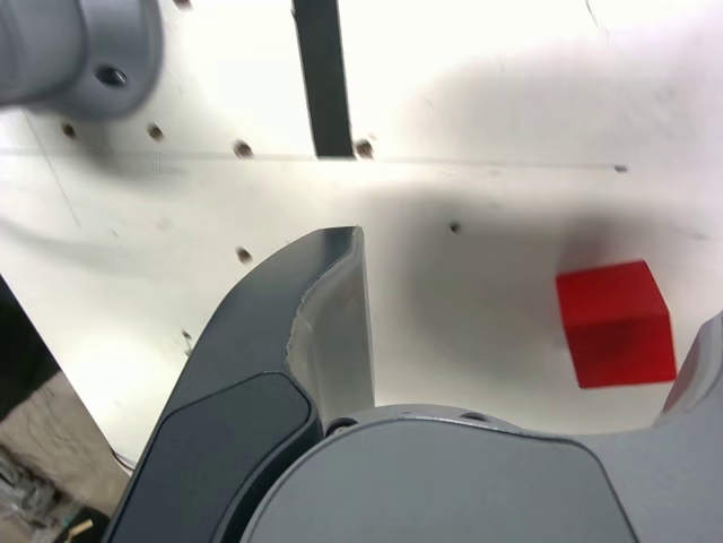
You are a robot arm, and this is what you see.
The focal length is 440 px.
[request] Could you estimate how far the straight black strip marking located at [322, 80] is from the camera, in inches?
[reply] 8
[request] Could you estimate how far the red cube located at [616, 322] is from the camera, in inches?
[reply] 7
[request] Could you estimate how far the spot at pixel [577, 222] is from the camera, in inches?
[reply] 8
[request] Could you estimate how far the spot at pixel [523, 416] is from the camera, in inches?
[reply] 11
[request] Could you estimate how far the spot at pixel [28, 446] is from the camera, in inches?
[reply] 93
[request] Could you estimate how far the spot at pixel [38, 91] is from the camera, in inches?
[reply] 7
